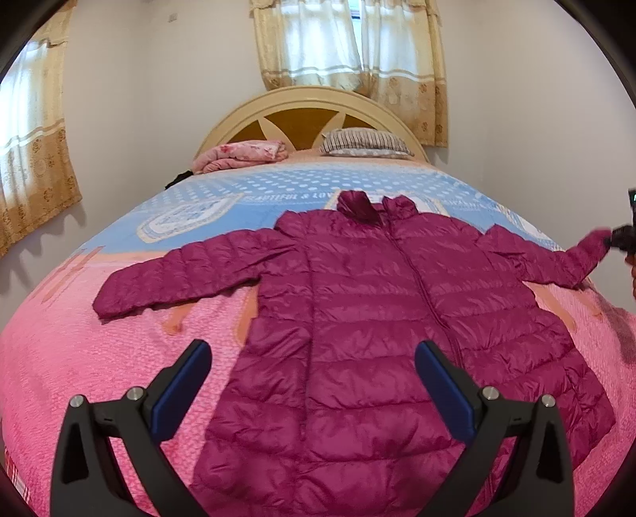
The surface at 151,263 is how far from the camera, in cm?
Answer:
36.9 centimetres
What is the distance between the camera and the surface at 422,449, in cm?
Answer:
13.0 centimetres
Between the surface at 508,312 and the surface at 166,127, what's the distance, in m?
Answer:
2.378 metres
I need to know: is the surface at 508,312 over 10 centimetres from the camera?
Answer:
yes
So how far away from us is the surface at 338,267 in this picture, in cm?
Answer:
33.0 centimetres
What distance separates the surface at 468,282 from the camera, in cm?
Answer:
28.5 centimetres
